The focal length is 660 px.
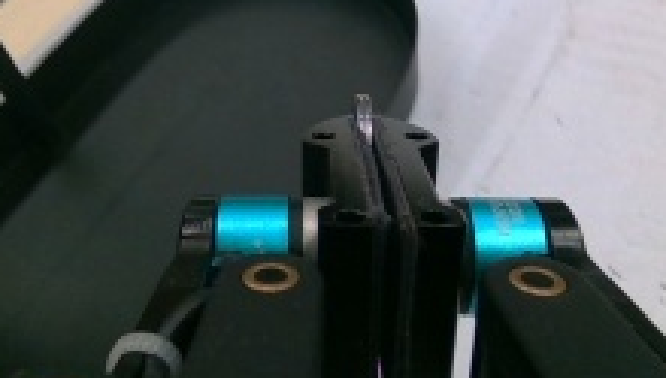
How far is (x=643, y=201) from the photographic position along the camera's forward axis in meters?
0.254

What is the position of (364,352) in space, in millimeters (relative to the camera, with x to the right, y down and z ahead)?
(4, 20, 84)

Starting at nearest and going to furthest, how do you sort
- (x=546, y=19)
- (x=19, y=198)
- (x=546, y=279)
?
(x=546, y=279), (x=19, y=198), (x=546, y=19)

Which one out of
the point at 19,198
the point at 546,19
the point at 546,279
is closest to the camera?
the point at 546,279

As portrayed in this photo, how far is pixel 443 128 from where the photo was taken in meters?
0.281

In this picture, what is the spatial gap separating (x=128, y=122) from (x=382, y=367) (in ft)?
0.795

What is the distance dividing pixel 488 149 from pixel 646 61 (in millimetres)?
83

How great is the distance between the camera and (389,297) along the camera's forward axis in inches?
3.32

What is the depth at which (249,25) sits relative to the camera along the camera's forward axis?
324mm

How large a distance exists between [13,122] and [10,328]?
3.40 inches

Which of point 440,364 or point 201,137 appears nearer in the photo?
point 440,364

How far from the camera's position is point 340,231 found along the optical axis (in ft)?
0.265

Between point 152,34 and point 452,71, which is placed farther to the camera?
point 152,34

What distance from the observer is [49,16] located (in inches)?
14.80

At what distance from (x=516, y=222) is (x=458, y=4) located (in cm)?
25.2

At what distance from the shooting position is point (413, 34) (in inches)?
10.79

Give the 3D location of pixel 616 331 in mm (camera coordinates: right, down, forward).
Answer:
(27, 14, 66)

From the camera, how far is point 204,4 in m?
0.334

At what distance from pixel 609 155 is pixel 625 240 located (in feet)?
0.122

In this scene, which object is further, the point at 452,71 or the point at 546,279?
the point at 452,71

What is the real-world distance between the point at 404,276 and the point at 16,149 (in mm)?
251

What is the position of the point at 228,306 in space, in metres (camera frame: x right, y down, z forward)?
(-0.011, 0.012, 0.067)

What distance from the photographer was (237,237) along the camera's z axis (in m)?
0.086
